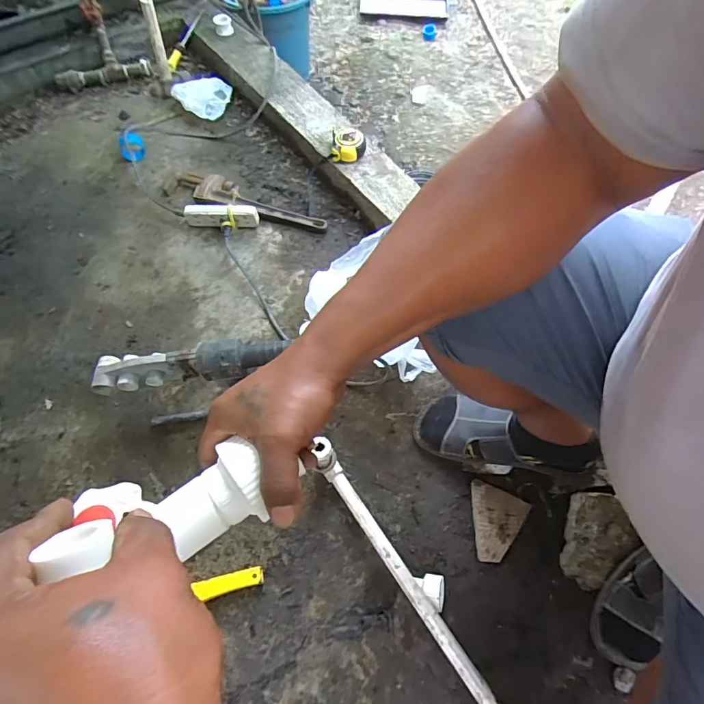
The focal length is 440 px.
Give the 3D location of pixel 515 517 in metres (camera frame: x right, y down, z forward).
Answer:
(0.242, 0.245, 0.645)

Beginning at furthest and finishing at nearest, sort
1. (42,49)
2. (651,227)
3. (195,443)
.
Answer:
(42,49), (195,443), (651,227)

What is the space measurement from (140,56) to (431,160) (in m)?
0.829

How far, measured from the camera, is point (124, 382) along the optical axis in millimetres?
629

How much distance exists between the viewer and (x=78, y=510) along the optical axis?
0.743 ft

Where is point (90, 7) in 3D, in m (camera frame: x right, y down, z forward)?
(-0.569, -0.749, 0.951)

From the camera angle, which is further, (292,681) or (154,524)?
(292,681)

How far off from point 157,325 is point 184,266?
13.5 cm

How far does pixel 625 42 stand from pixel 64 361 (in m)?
0.832

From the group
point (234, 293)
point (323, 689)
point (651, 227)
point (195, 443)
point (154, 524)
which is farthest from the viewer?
point (234, 293)

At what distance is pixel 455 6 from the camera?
1686 millimetres

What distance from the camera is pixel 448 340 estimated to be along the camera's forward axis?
39.2 cm

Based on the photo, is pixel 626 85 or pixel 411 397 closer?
pixel 626 85

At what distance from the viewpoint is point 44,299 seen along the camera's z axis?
0.783 metres

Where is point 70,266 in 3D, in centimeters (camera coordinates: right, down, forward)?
(-52.7, -15.9, 81.8)

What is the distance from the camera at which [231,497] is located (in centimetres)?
28.7

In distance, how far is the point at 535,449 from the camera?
61.0 cm

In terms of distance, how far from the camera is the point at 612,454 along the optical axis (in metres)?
0.327

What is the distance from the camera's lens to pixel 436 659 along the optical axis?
0.573m

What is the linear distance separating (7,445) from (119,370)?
231 mm

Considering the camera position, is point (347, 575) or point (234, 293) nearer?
point (347, 575)

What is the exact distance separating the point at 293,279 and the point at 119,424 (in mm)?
386

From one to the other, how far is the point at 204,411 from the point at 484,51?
5.546ft
